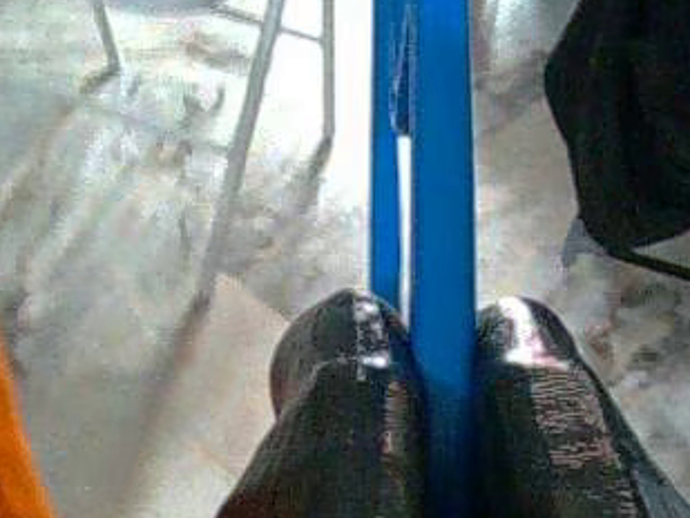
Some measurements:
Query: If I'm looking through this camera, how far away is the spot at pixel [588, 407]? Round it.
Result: 3 inches
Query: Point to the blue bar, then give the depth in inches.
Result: [441, 369], 3 inches
